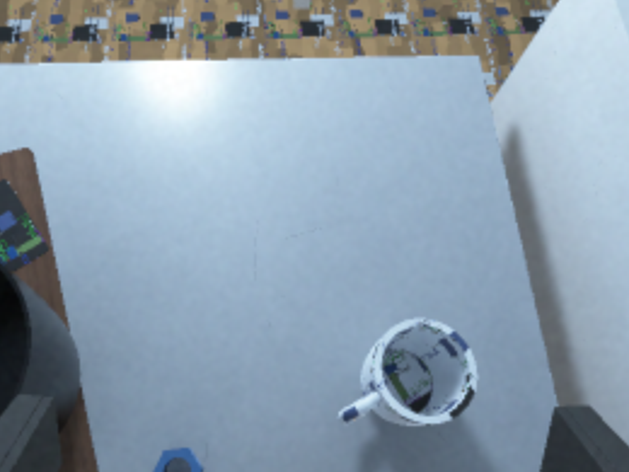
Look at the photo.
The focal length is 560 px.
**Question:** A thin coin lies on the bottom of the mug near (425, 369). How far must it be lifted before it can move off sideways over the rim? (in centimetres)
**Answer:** 8

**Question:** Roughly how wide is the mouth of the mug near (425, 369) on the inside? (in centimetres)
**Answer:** 6

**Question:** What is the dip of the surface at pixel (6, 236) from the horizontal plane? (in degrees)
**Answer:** 0

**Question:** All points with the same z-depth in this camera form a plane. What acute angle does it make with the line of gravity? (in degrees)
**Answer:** 68

